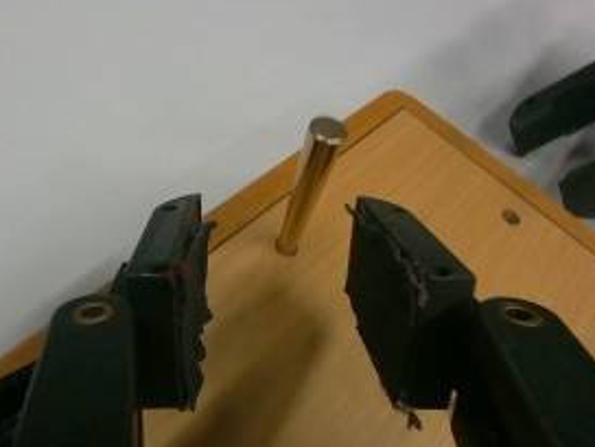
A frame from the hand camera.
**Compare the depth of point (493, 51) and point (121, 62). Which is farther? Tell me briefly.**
Of point (493, 51) and point (121, 62), the one sitting further away is point (493, 51).

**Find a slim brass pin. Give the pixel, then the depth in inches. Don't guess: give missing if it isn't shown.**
(311, 182), 3.6 in

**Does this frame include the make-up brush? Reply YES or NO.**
NO

